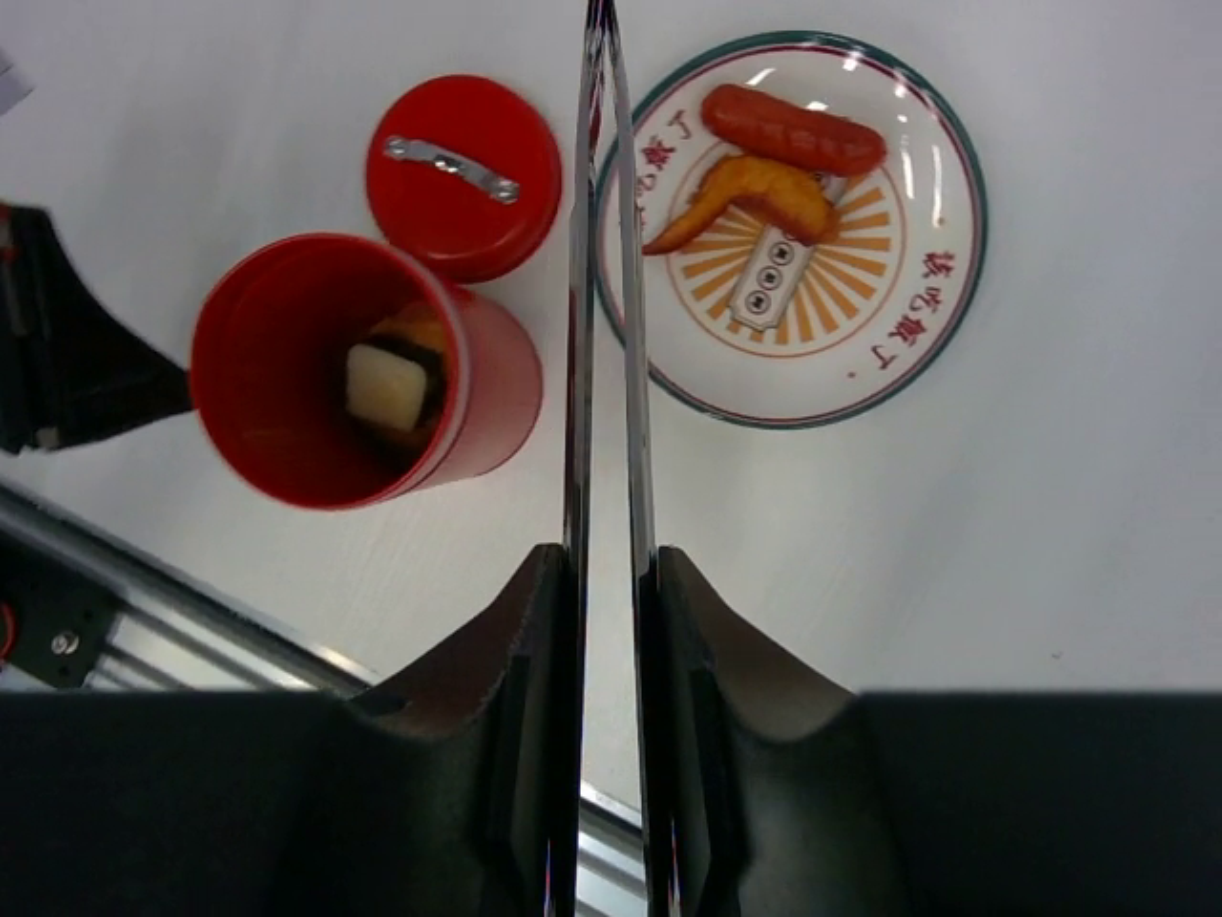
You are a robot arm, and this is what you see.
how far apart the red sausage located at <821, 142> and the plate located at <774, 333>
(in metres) The plate located at <774, 333> lies at a distance from the red sausage located at <821, 142> of about 0.096 m.
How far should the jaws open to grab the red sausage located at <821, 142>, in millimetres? The true width of the red sausage located at <821, 142> is 27 mm.
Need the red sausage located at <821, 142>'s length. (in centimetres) The overall length of the red sausage located at <821, 142> works out to 9.1 cm.
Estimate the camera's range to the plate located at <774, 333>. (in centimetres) The depth of the plate located at <774, 333> is 40.0 cm.
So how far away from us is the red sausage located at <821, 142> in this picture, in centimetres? In camera coordinates, the red sausage located at <821, 142> has a depth of 36.3 cm.
